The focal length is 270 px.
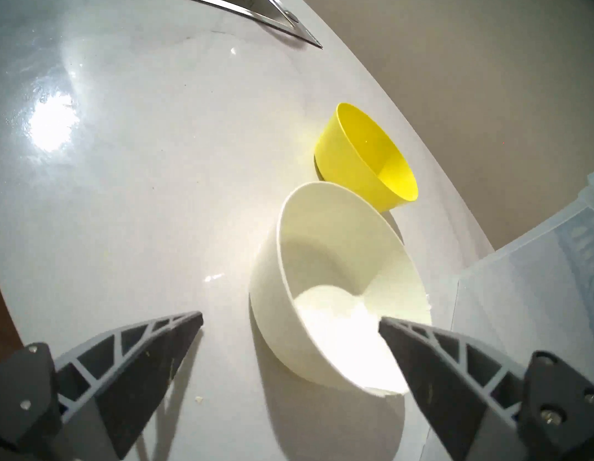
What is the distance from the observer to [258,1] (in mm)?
445

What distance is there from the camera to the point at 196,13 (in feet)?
0.905

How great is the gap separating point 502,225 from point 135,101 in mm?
1123

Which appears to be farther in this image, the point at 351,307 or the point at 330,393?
the point at 351,307

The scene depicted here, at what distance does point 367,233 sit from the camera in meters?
0.187

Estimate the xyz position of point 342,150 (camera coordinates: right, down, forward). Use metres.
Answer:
(0.038, -0.067, 0.225)

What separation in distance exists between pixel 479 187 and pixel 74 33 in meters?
1.105

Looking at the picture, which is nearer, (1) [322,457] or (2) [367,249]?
(1) [322,457]

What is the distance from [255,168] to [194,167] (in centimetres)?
5.1

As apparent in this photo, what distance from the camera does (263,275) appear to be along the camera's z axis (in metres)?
0.119

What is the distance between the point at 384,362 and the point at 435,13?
3.618 feet

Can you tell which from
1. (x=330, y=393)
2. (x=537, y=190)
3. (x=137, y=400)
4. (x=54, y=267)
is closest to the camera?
(x=137, y=400)

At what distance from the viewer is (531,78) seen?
27.44 inches

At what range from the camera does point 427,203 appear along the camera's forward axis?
17.63 inches

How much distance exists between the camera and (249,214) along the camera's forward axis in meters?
0.174

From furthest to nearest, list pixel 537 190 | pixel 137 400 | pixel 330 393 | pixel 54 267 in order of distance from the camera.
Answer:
pixel 537 190 → pixel 330 393 → pixel 54 267 → pixel 137 400

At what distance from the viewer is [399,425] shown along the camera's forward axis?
16.3 cm

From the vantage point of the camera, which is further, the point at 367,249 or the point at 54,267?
the point at 367,249

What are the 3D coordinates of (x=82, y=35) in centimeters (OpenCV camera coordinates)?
(-15.4, -14.3, 15.3)

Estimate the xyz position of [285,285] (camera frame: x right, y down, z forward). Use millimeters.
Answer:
(-4, 21, 100)

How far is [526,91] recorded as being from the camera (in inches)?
28.39

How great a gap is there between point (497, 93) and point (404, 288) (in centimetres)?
96.3

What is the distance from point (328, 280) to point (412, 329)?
3.72 inches
